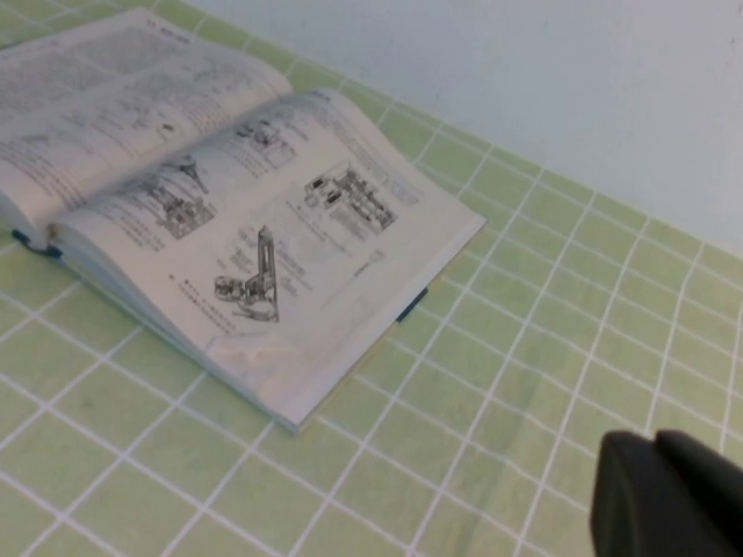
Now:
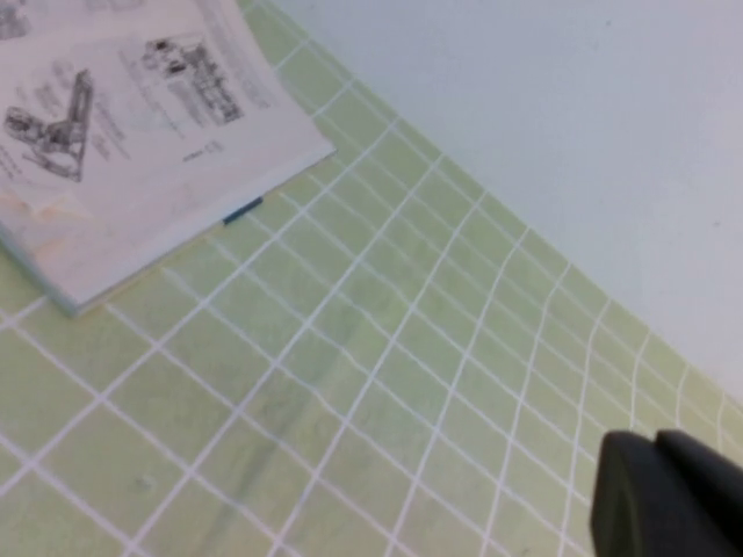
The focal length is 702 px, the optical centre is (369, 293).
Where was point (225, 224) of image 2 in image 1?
[399, 322]
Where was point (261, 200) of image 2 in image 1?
[427, 290]
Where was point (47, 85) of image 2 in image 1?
[238, 250]
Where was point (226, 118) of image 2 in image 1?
[383, 226]
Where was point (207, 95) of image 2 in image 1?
[363, 211]
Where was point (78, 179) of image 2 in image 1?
[276, 319]
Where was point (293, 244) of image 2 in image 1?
[462, 323]
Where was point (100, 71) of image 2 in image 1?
[275, 223]
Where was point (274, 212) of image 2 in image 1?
[440, 298]
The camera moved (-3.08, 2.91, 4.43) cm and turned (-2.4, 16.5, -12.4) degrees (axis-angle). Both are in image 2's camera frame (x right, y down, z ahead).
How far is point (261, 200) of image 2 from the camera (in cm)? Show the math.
Same point in image 1: (427, 290)
Lens distortion: small
Without the rotation = (427, 290) rotated by (2.4, -16.5, 12.4) degrees = (227, 251)
Disparity in y = 251 − 200 = 51 px
Pixels from centre = 251 − 293 = -42 px
Depth = (focal length × move down − pixels from centre × move ahead) ÷ disparity = (702 × 2.91 − (-42) × 4.43) ÷ 51 = (2042.82 − (-186.06)) ÷ 51 = 2228.88 ÷ 51 = 43.7 cm
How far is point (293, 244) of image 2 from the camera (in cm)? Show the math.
Same point in image 1: (462, 323)
Lens distortion: small
Without the rotation = (462, 323) rotated by (2.4, -16.5, 12.4) degrees = (254, 291)
Disparity in y = 291 − 244 = 47 px
Pixels from centre = 291 − 293 = -2 px
Depth = (focal length × move down − pixels from centre × move ahead) ÷ disparity = (702 × 2.91 − (-2) × 4.43) ÷ 47 = (2042.82 − (-8.86)) ÷ 47 = 2051.68 ÷ 47 = 43.7 cm
